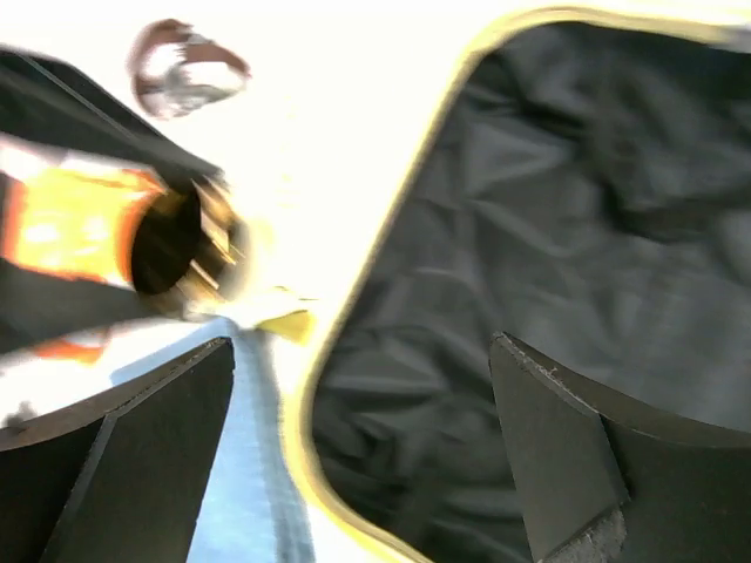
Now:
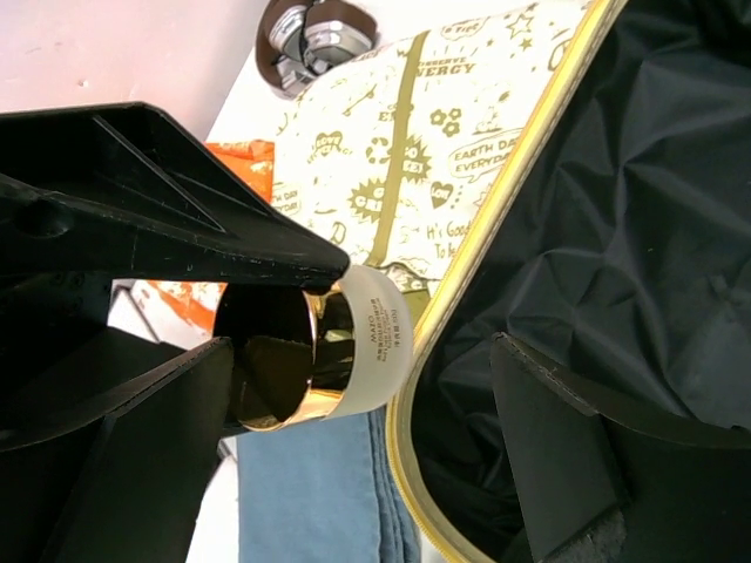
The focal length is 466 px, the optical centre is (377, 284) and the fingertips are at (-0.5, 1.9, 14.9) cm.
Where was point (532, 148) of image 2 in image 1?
[403, 188]
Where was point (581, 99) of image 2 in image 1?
[435, 149]
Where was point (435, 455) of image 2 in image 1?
[329, 452]
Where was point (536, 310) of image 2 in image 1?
[406, 320]
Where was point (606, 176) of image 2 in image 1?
[453, 209]
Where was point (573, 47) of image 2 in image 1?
[428, 110]
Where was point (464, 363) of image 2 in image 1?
[351, 369]
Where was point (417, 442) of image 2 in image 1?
[315, 442]
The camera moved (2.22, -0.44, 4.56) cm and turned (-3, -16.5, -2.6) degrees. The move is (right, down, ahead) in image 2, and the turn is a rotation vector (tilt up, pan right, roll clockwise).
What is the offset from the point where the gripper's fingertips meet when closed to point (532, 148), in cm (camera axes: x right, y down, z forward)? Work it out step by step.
Match in image 1: (403, 188)
Lens distortion: small, but the point shifts too little to triangulate reliably
Estimated depth ≈ 28.6 cm
Right of the camera ≈ 9.6 cm
Down from the camera ≈ -8.5 cm
Offset = (right, down, depth) - fingertips = (9.6, -8.5, 28.6) - (-0.5, 1.9, 14.9) = (10.1, -10.4, 13.7) cm
Would the fingertips close on that exact spot? no
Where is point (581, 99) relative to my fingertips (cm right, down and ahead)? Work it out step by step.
Match in image 1: (435, 149)
Lens distortion: small, but the point shifts too little to triangulate reliably
Estimated depth ≈ 31.0 cm
Right of the camera ≈ 13.7 cm
Down from the camera ≈ -12.5 cm
Offset = (right, down, depth) - fingertips = (13.7, -12.5, 31.0) - (-0.5, 1.9, 14.9) = (14.2, -14.4, 16.1) cm
Would the fingertips close on that exact spot? no
